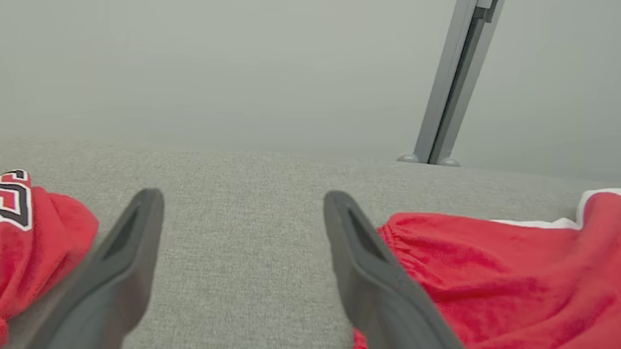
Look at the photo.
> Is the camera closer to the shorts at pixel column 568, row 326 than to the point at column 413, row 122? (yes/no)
Yes.
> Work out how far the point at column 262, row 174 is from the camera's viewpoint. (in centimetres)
38.3 cm.
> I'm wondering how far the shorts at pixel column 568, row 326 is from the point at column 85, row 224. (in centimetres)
27.1 cm.
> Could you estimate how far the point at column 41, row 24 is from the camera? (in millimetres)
621 mm.
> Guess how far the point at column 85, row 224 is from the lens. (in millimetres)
240 mm.
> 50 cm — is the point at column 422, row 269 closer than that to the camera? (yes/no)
Yes.
